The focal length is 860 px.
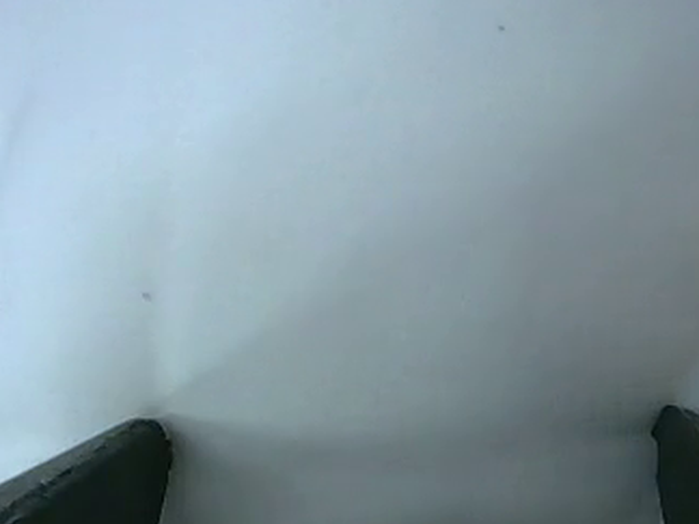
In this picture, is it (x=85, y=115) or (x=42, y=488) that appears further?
(x=85, y=115)

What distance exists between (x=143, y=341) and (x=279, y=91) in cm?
5.0

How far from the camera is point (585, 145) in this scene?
0.446 feet

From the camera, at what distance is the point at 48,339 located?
0.534ft

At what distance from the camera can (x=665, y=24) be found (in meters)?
0.137

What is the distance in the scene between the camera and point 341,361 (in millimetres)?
143

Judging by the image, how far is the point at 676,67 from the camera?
136mm

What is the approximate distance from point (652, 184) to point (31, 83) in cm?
12.1

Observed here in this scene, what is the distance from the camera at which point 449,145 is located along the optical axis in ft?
0.460

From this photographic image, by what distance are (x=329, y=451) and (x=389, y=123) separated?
56 mm

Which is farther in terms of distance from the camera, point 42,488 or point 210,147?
point 210,147

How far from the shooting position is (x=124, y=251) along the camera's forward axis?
15.8cm

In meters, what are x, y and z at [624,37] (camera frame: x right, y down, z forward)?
(0.045, -0.037, 0.138)

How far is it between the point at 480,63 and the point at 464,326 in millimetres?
43

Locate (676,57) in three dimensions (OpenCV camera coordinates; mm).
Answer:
(53, -33, 137)

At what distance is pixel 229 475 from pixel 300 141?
5.9 cm

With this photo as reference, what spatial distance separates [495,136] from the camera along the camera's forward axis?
0.139 metres

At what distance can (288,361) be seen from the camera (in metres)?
0.146

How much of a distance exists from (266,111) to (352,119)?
1.6 centimetres

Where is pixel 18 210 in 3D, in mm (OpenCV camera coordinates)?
(-63, -10, 170)
